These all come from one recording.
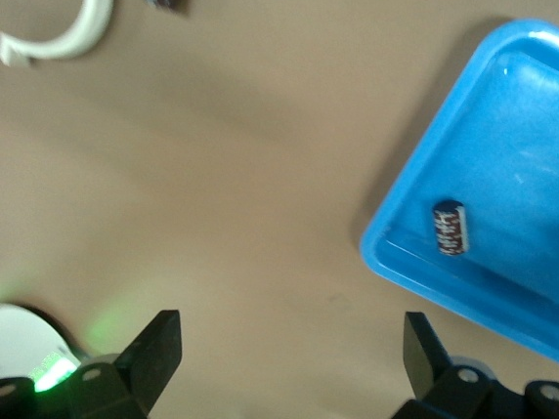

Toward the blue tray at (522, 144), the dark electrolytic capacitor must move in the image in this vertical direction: up.
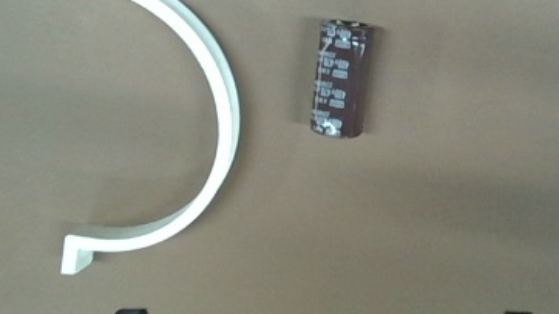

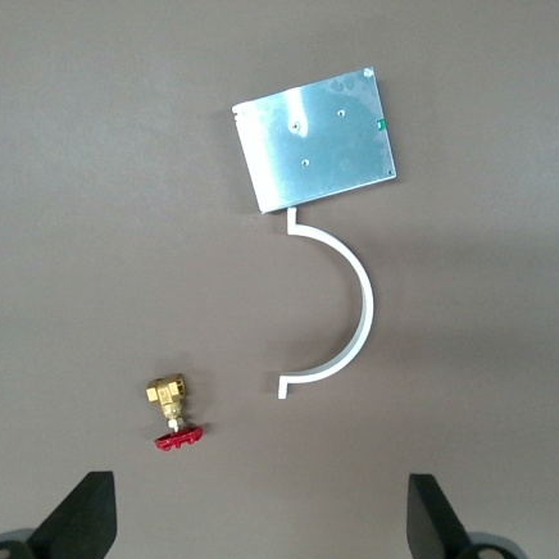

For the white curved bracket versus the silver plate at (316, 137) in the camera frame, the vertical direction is down.
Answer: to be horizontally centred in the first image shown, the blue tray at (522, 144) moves left.
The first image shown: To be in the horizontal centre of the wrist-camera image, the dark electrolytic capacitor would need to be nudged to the left.
